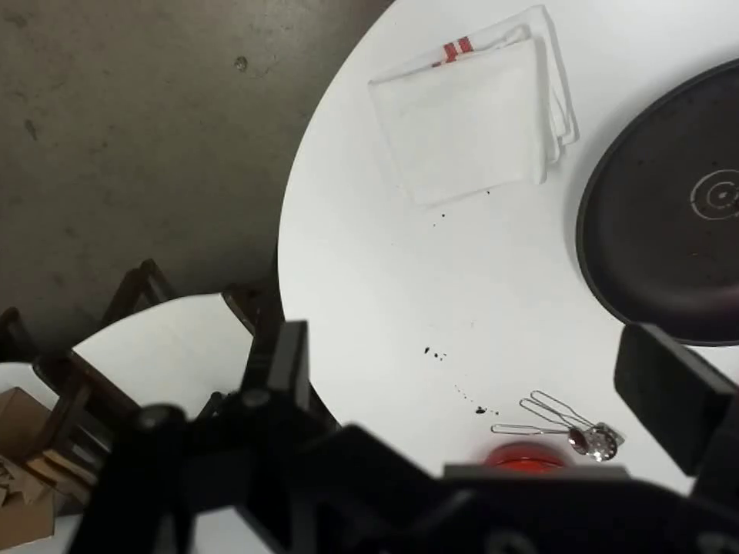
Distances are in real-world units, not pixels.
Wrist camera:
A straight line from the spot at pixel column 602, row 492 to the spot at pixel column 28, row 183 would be 1.768m long.
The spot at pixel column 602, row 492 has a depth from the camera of 0.095m.
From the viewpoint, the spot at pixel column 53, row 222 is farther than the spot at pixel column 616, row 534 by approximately 1.518m.
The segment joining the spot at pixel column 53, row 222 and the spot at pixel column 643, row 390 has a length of 1.764m.
